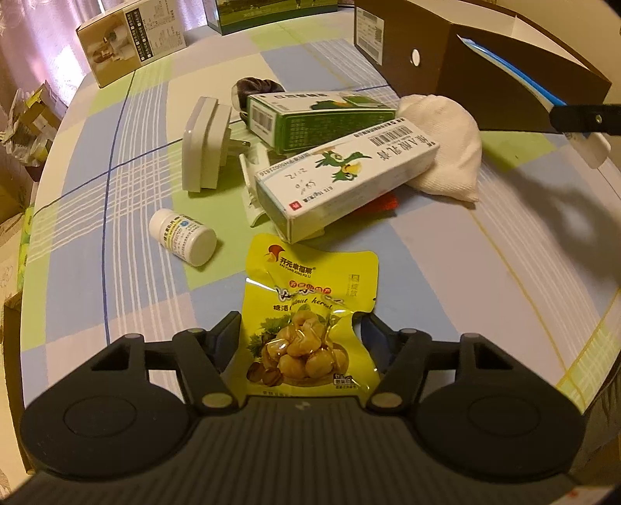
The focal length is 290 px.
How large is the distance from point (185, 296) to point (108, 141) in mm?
254

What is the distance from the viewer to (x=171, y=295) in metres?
0.184

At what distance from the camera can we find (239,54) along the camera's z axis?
1.227 ft

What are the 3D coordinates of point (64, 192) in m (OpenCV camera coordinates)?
(-0.278, -0.065, 0.248)

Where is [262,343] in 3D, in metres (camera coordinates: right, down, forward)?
(-0.021, 0.050, 0.143)

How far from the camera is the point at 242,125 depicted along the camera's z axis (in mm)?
274

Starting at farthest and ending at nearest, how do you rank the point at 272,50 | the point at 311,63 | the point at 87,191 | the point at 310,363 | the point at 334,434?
the point at 272,50
the point at 311,63
the point at 87,191
the point at 310,363
the point at 334,434

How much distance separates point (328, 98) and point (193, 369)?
0.221m

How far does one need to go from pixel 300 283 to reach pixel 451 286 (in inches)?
4.05

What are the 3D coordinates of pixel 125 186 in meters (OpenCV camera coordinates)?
(-0.173, -0.059, 0.242)

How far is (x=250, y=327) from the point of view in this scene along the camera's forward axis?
0.149 meters

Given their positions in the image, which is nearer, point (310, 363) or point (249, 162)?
point (310, 363)

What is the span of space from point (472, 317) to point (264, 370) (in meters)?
0.136

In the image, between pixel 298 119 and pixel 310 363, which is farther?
pixel 298 119

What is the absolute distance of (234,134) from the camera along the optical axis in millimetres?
268

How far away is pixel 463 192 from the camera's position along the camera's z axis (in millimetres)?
196

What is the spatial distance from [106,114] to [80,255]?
0.250m

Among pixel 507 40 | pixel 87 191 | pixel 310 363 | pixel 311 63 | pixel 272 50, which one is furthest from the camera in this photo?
pixel 272 50

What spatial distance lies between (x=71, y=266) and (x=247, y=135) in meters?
0.210

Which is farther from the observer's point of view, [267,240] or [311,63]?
[311,63]

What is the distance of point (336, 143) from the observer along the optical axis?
0.570ft

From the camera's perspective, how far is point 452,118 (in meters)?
0.188

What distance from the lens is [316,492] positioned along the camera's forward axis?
0.035 meters
